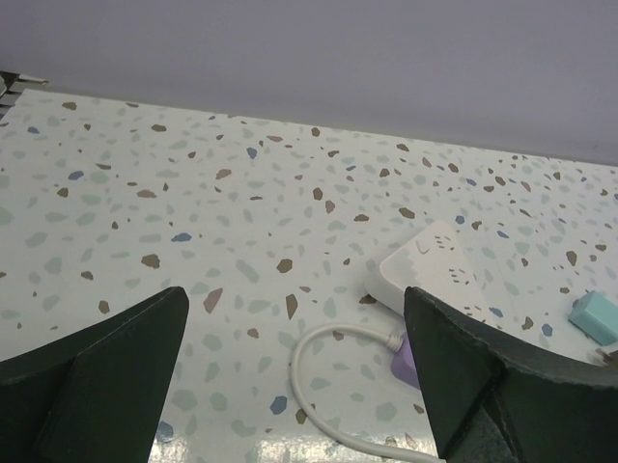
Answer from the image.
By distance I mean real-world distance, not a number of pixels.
range point 259,21 to point 340,183 ... 22.3 centimeters.
point 387,448 depth (from camera) ... 29.8 centimeters.
direct distance point 387,448–point 92,90 ... 55.6 centimeters.
more distant: point 403,204 or point 208,259 ... Point 403,204.
point 259,21 depth from viewpoint ... 45.9 centimeters.
lens-to-point 92,90 distance ... 50.7 centimeters.
estimated depth of point 580,203 ... 54.0 centimeters.
point 340,183 camera distance ... 47.5 centimeters.
